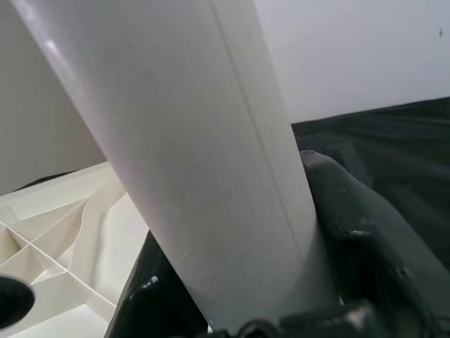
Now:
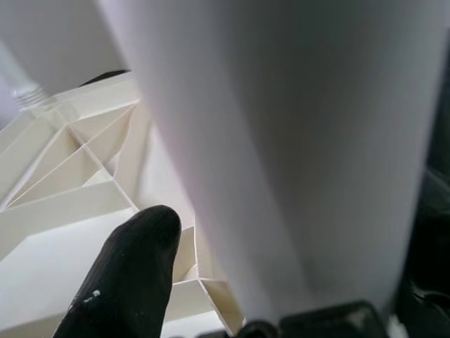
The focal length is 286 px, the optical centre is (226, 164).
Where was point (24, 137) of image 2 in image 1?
out of view
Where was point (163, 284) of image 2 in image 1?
on the gripper
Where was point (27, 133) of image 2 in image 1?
out of view
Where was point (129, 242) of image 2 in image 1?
on the gripper
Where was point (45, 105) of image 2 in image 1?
out of view
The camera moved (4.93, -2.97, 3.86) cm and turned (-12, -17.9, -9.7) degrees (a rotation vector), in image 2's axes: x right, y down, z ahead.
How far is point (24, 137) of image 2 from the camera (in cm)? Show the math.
In image 1: out of view, so can't triangulate
Depth ≈ 29.4 cm
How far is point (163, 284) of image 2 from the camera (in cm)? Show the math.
In image 1: it moves with the camera, so can't triangulate
Depth ≈ 7.9 cm
